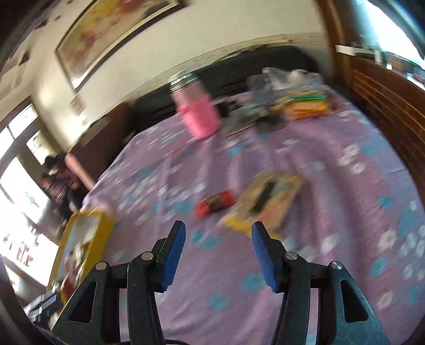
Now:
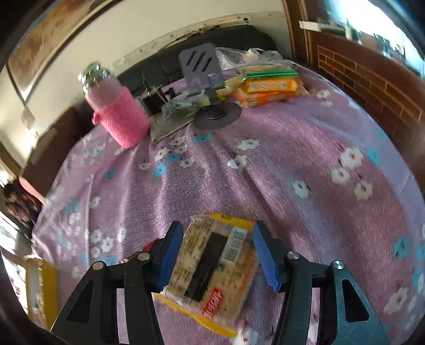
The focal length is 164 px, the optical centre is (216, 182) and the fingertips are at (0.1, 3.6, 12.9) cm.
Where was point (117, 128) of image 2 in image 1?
[197, 121]
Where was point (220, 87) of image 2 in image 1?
[275, 104]
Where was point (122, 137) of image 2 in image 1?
[200, 129]
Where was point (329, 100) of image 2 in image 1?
[347, 118]
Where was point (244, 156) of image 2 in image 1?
[287, 148]
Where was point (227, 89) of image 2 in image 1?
[277, 106]
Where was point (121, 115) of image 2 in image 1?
[202, 112]
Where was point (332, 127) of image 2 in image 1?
[344, 133]
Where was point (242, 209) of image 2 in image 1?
[285, 173]
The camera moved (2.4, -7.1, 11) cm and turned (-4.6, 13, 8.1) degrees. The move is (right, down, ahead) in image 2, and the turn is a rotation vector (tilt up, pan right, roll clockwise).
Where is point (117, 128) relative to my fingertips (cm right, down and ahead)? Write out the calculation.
Match in image 1: (197, 121)
Lens distortion: too large to triangulate
Depth ≈ 24.4 cm
Right of the camera ≈ -17.8 cm
Down from the camera ≈ -9.8 cm
Offset = (right, down, depth) - fingertips = (-17.8, -9.8, 24.4) - (0.1, 3.6, 12.9) = (-17.9, -13.4, 11.5) cm
Between the fingers? no
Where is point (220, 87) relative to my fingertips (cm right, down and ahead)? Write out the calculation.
Match in image 1: (275, 104)
Lens distortion: too large to triangulate
Depth ≈ 20.4 cm
Right of the camera ≈ 0.7 cm
Down from the camera ≈ -13.5 cm
Offset = (right, down, depth) - fingertips = (0.7, -13.5, 20.4) - (0.1, 3.6, 12.9) = (0.6, -17.1, 7.5) cm
Between the fingers? no
